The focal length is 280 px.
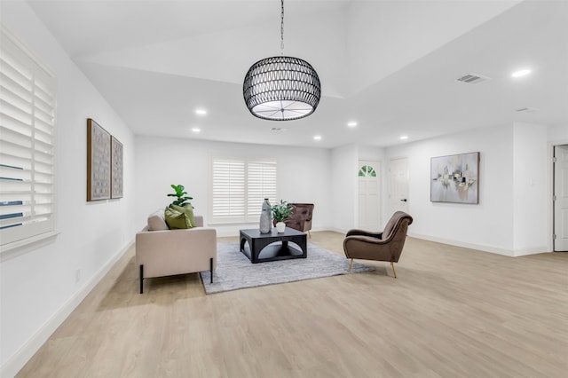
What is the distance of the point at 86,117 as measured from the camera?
122 inches

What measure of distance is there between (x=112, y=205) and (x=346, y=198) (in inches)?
209

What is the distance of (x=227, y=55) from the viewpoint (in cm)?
319

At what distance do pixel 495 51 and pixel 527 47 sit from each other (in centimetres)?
23

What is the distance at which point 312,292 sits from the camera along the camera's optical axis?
3.18 m

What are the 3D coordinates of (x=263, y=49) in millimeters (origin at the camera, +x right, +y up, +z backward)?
(-254, 1701, -3381)

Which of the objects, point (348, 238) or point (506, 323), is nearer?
point (506, 323)

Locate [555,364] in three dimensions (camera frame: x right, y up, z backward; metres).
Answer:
(1.83, -1.19, -1.88)

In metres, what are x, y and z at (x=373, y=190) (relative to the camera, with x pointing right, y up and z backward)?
(2.50, -0.04, -7.80)

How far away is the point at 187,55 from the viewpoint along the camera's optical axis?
3031mm

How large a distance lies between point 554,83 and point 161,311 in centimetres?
496

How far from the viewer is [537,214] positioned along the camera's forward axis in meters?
5.23

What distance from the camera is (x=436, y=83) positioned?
3203 mm

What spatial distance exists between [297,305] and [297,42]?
125 inches

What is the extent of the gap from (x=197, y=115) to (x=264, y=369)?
391 centimetres

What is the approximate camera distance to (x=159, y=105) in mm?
4043

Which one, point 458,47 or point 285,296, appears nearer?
point 458,47

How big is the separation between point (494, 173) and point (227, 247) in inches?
209

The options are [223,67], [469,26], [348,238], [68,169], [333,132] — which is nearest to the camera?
[469,26]

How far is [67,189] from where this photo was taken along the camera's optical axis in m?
2.60

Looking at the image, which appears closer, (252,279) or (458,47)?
(458,47)

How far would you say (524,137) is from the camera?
5059 millimetres

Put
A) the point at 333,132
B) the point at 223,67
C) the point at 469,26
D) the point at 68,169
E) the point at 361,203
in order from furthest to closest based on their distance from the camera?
the point at 361,203 → the point at 333,132 → the point at 223,67 → the point at 68,169 → the point at 469,26
